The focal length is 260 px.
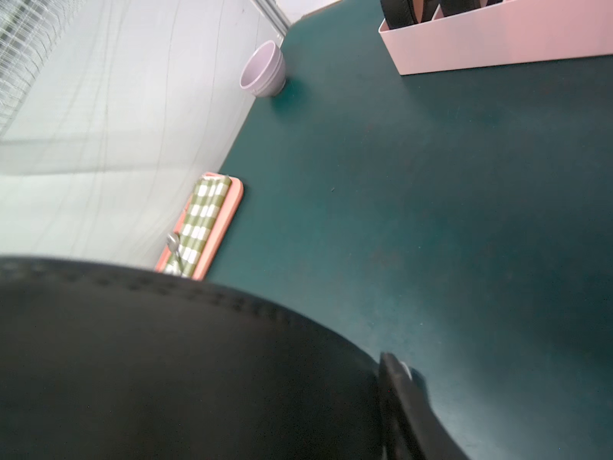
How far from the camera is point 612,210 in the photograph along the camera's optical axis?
0.185 m

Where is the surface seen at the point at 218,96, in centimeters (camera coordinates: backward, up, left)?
(-64.9, 31.2, 21.8)

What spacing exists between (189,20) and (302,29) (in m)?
0.263

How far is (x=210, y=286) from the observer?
0.191ft

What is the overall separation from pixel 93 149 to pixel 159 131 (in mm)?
129

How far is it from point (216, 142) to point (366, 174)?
0.474 metres

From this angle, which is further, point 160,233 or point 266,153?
point 160,233

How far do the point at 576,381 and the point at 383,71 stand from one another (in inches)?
16.08

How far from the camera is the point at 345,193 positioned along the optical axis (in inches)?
14.24

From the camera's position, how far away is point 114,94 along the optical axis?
536mm

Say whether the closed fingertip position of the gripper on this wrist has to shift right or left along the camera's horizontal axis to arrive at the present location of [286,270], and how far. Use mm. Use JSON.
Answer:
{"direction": "left", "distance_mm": 32}

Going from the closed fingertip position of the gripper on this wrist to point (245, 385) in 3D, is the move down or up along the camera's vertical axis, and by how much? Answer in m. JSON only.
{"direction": "up", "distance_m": 0.019}

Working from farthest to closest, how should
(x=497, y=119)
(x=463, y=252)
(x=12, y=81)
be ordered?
(x=12, y=81) > (x=497, y=119) > (x=463, y=252)

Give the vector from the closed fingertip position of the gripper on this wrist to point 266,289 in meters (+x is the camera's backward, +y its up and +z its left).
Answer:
(-0.300, -0.034, 0.065)

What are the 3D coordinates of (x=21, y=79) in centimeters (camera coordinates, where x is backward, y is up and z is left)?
(-46.2, 24.2, 49.3)

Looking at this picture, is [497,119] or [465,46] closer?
[497,119]

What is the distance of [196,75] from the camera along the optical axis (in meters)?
0.609

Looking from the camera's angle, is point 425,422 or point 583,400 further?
point 583,400

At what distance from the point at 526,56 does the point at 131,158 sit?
69.8 cm

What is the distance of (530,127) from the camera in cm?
24.1

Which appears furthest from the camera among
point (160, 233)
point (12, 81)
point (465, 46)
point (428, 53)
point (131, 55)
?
point (160, 233)

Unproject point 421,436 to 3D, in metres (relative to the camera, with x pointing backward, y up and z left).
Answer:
(-0.062, -0.046, -0.028)

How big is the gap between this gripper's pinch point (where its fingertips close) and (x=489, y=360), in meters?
0.184

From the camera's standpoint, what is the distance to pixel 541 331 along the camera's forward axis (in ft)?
0.617

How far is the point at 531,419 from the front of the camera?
6.95 inches

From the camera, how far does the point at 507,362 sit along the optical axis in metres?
0.194

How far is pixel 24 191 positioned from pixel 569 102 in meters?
0.826
